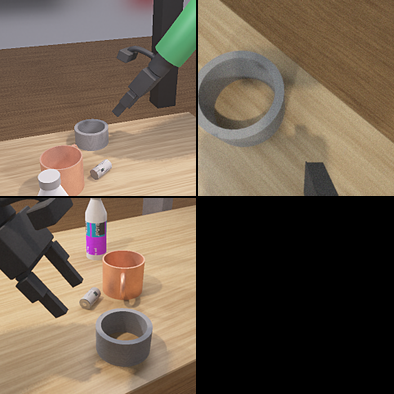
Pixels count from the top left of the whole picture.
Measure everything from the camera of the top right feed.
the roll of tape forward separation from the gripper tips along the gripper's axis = 13.6 cm
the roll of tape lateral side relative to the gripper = Left
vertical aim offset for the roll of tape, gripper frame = 3.7 cm up
